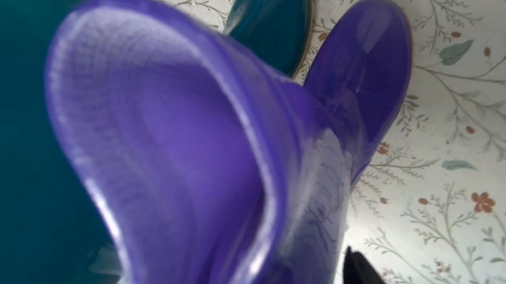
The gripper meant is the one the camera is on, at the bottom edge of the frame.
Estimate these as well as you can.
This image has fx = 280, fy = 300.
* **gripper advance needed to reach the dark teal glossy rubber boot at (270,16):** 210 millimeters
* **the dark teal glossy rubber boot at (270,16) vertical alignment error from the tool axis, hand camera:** 46 millimeters up
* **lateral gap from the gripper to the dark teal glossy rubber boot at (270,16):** 8 millimeters left
